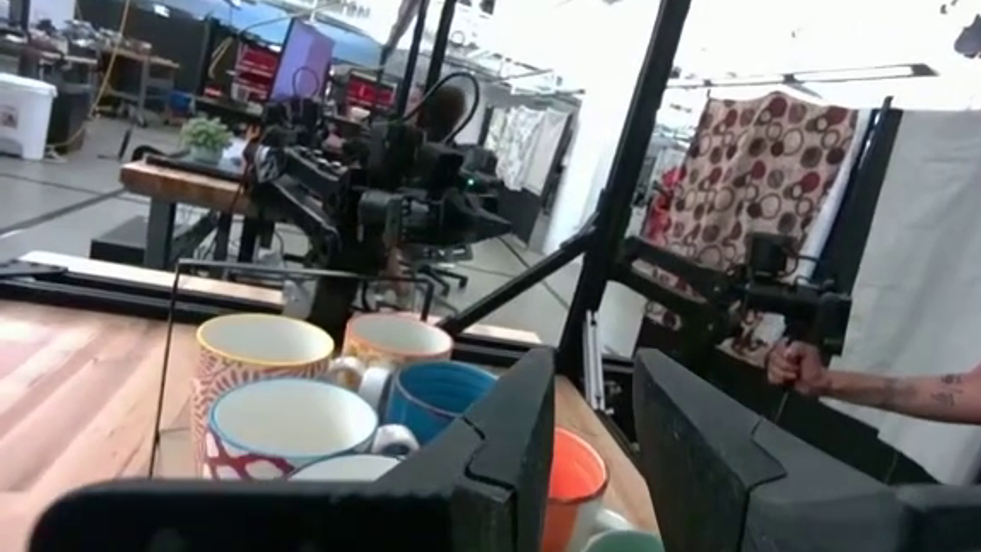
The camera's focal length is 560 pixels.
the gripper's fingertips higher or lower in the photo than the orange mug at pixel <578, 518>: higher
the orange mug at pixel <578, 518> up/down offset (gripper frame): down 0.169 m
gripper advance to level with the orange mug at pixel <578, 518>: 0.140 m
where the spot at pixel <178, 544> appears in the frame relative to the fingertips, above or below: below
